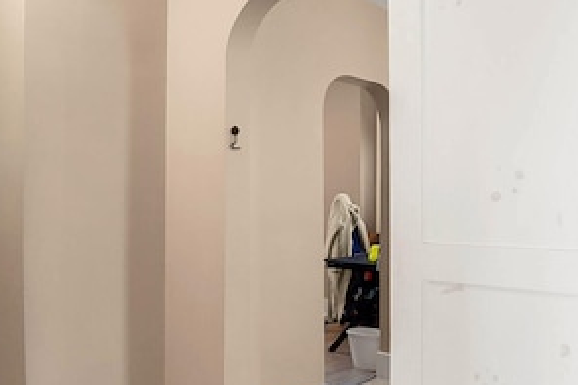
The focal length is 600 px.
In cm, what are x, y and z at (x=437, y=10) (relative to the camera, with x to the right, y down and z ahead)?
(38, -47, 158)

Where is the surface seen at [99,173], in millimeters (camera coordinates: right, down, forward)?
(-734, -68, 2309)

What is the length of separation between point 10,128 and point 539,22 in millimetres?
1769

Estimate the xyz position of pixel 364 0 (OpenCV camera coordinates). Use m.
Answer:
(0.47, -1.19, 3.83)

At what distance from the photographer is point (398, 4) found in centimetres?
165

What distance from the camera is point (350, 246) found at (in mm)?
5316

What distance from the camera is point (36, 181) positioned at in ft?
6.96

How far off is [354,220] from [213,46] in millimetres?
3230

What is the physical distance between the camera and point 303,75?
3375mm

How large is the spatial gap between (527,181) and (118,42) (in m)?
1.66

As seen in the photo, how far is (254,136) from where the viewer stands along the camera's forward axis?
10.2ft

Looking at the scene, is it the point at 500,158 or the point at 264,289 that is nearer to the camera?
the point at 500,158

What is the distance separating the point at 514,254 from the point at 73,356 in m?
1.62

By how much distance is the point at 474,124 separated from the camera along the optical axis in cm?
150

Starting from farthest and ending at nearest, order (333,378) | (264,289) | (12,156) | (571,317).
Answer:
(333,378) > (264,289) > (12,156) > (571,317)

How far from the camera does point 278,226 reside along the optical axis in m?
3.26

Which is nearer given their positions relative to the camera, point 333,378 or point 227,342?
point 227,342

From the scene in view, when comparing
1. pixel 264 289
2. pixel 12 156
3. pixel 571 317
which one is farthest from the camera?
pixel 264 289

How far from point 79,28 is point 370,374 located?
120 inches

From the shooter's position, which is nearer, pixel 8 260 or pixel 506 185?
pixel 506 185

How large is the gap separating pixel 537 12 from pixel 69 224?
169cm

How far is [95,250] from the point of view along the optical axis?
7.50ft

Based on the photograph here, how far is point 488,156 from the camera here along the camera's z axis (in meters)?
1.47
